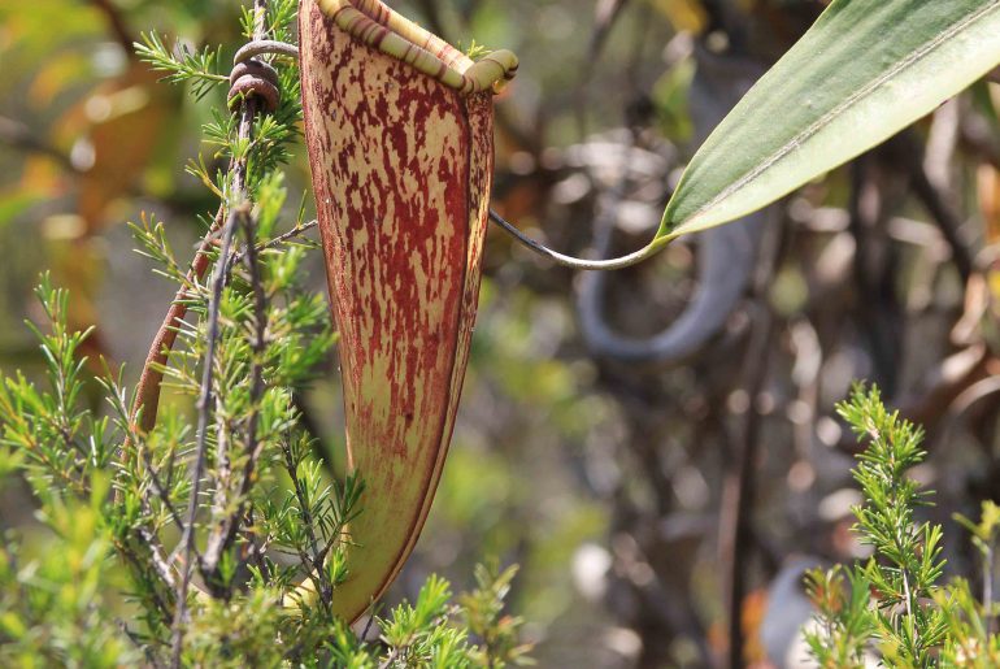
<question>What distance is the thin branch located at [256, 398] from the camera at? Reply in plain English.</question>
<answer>Seen from the camera, the thin branch located at [256, 398] lies at a depth of 0.384 m.</answer>
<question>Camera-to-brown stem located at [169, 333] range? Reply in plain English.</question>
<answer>In this image, the depth of the brown stem located at [169, 333] is roughly 0.439 m.</answer>
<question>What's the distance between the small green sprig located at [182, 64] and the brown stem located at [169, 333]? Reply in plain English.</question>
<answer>The segment joining the small green sprig located at [182, 64] and the brown stem located at [169, 333] has a length of 0.084 m.</answer>
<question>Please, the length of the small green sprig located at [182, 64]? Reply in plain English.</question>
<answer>In real life, the small green sprig located at [182, 64] is about 0.029 m long.</answer>
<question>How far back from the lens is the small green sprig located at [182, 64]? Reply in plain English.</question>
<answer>The distance from the camera to the small green sprig located at [182, 64] is 0.462 m.</answer>
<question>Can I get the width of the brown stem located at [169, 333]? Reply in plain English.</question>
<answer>Side to side, the width of the brown stem located at [169, 333] is about 0.005 m.</answer>
